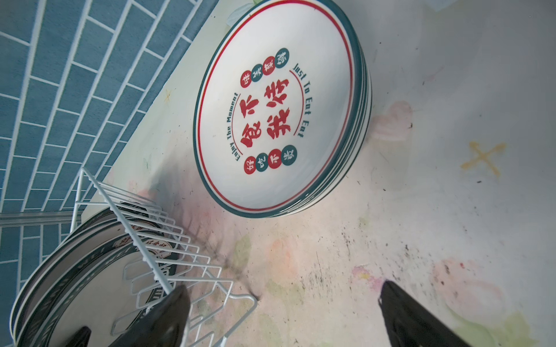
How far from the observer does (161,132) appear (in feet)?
1.364

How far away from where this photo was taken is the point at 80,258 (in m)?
0.229

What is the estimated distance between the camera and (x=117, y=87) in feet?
1.395

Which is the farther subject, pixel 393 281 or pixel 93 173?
pixel 93 173

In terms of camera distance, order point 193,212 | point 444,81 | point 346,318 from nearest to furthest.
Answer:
point 444,81 < point 346,318 < point 193,212

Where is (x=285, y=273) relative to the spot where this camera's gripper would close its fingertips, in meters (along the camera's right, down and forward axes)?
(0.005, 0.047, 0.128)

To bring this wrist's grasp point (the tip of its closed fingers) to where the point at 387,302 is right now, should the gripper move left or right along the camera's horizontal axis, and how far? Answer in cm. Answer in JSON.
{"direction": "right", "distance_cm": 4.8}

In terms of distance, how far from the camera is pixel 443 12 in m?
0.159

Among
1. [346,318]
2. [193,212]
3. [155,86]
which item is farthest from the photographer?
[155,86]

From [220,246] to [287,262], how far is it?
4.55 inches

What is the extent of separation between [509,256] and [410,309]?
0.115 m

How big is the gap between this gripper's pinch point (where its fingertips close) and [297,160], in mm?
110

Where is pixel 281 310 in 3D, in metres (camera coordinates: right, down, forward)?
(-0.002, 0.136, 0.222)

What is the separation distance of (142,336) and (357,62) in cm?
17.9

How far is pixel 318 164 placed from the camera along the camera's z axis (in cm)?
15.7

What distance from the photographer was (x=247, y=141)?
219mm

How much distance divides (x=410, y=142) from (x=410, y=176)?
26 millimetres

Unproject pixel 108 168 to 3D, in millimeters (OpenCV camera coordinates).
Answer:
(-554, -41, 620)

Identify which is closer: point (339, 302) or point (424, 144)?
point (424, 144)

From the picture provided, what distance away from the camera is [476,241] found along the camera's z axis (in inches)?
5.46

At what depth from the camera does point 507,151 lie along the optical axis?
13.4 centimetres

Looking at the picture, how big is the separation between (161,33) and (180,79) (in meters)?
0.084

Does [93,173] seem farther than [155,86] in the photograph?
Yes

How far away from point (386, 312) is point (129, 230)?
8.87 inches

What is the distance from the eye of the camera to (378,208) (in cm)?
17.5

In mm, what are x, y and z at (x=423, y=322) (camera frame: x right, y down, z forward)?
(50, 47, 70)

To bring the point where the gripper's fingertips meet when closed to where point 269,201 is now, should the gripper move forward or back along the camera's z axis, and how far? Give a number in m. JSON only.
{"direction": "forward", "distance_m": 0.087}
